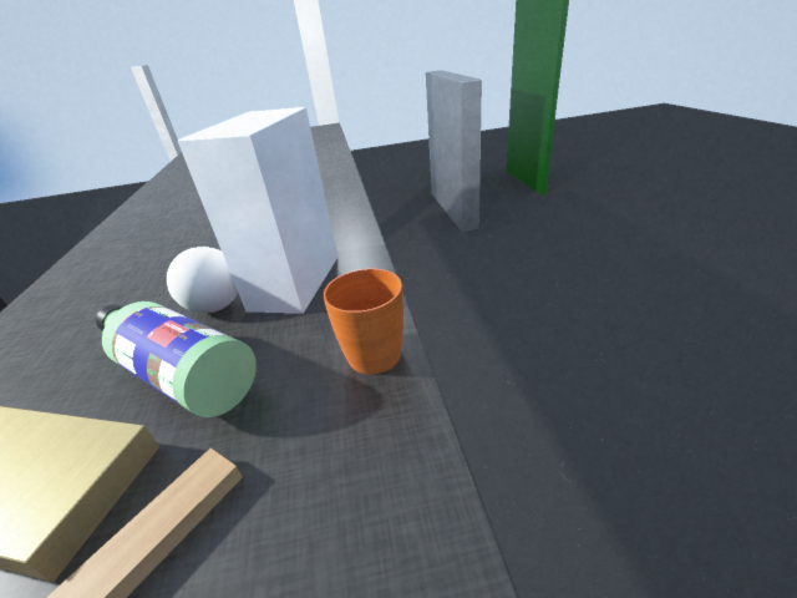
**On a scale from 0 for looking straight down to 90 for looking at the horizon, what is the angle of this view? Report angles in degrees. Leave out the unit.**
55

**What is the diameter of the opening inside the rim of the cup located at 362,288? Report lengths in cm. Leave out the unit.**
6

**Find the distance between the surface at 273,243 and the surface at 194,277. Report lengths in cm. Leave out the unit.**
10

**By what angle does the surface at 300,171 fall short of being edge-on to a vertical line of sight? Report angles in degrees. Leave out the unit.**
0

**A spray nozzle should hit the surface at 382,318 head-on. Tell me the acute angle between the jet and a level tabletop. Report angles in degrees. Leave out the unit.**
2

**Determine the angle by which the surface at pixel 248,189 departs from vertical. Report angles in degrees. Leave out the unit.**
0

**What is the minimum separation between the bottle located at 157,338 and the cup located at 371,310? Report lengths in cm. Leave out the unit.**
7

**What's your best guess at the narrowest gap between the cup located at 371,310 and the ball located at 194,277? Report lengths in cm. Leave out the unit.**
15

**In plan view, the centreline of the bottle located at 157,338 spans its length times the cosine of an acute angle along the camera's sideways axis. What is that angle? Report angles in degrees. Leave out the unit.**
33

